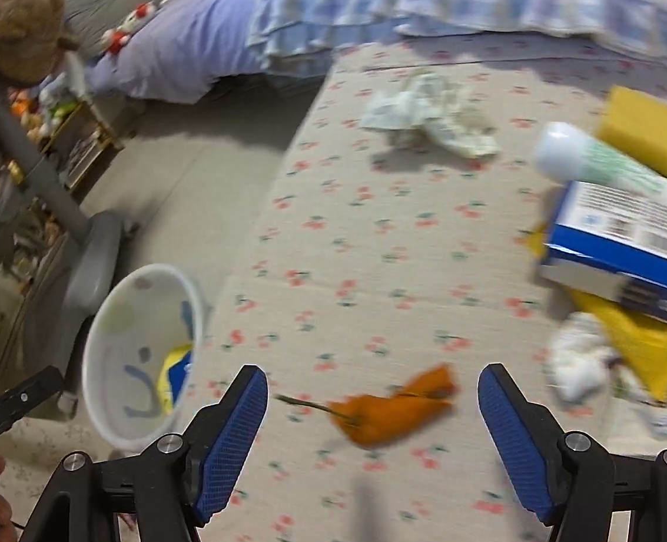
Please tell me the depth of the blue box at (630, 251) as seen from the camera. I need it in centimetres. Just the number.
12.6
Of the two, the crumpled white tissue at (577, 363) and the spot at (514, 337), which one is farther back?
spot at (514, 337)
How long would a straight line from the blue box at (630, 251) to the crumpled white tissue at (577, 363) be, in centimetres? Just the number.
6.1
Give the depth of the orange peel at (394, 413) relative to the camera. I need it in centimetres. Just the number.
17.4
